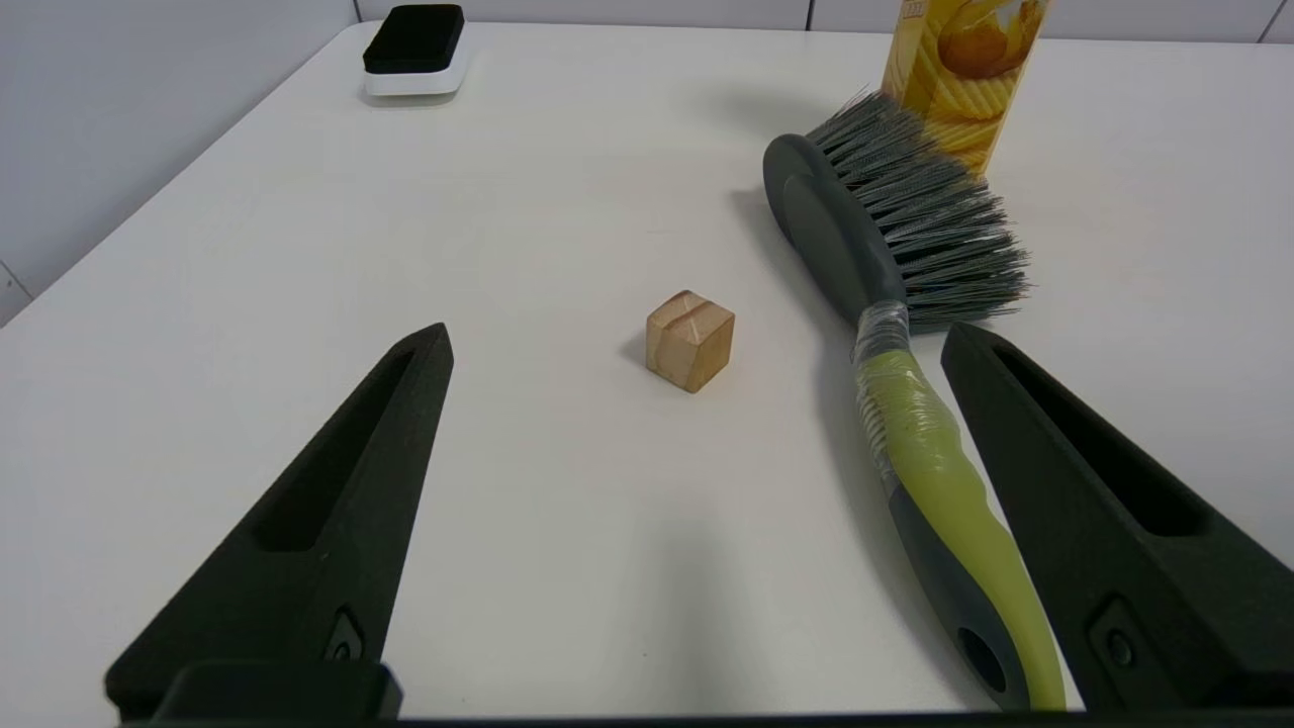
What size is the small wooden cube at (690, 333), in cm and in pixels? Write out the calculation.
Physical span ≈ 3.5 cm
Edges: (667, 380), (708, 299)
Span in the image = √((708 - 667)² + (380 - 299)²) = 91 px
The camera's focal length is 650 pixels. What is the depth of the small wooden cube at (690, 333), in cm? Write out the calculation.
Depth = focal length · physical span / span in the image = 650 · 3.5 / 91 = 25.0 cm
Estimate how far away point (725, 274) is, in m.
0.31
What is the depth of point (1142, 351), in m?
0.28
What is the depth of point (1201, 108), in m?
0.49
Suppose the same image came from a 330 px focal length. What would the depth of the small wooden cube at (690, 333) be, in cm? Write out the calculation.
Depth = focal length · physical span / span in the image = 330 · 3.5 / 91 = 12.7 cm
